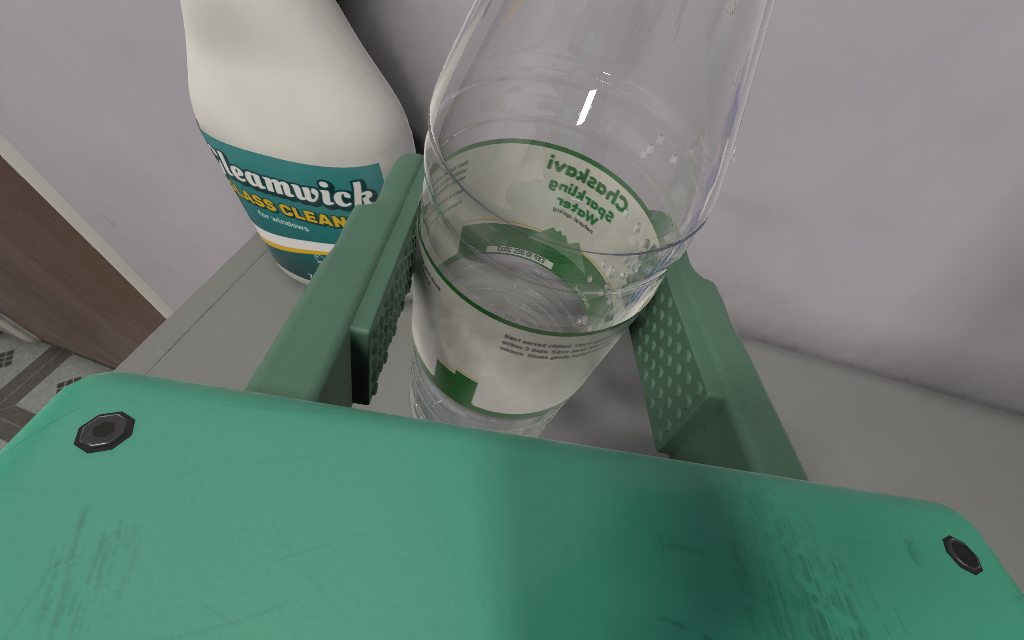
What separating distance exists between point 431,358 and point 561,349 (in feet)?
0.139

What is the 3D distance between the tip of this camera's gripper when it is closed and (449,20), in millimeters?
103

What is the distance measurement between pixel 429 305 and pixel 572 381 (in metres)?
0.043

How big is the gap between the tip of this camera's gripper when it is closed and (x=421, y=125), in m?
0.120

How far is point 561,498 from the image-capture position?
1.82 inches

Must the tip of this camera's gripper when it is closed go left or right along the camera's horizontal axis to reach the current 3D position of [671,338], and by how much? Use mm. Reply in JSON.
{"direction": "right", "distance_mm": 29}

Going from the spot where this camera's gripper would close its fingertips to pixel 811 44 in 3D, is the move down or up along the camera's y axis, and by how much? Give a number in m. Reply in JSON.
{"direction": "up", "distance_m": 0.056}

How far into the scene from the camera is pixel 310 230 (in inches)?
8.83

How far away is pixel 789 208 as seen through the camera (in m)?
0.196

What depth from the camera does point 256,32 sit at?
0.520ft

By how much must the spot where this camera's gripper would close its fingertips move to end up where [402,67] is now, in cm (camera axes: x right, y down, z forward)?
(-5.8, -8.1, 6.6)

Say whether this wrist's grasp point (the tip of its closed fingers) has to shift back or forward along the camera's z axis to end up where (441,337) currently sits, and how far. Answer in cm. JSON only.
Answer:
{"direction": "back", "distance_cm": 3.1}

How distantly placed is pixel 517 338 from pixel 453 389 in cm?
3.9

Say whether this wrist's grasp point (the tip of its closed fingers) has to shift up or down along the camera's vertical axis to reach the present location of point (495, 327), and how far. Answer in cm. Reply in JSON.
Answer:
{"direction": "down", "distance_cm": 3.9}

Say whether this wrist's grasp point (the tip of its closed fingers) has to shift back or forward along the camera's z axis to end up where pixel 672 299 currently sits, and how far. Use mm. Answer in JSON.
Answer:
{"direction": "back", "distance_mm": 39}

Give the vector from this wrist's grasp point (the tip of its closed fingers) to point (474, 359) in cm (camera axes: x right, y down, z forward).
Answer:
(-1.6, 4.7, -3.4)

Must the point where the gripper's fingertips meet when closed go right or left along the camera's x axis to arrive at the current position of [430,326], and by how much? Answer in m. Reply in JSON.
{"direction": "left", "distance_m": 0.028}

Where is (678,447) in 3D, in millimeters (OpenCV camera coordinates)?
(36, 27, 94)

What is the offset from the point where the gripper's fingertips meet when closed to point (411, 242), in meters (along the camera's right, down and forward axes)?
(-0.030, 0.020, -0.042)

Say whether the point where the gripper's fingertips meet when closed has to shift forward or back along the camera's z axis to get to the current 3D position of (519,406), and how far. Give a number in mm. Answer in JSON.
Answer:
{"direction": "back", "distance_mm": 18}
